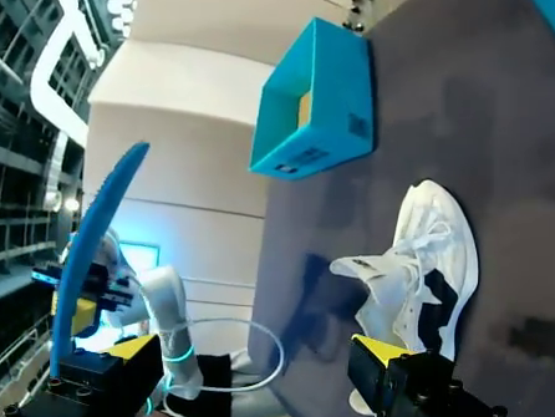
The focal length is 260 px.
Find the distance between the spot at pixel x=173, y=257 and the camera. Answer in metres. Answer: 1.856 m
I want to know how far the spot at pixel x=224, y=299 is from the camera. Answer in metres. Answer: 2.020 m
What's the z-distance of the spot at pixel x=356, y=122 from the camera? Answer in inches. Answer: 18.0 in
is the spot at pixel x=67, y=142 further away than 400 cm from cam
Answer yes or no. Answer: Yes
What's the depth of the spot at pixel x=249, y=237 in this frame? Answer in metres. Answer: 2.091 m
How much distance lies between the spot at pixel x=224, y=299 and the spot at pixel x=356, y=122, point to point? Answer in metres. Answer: 1.895 m
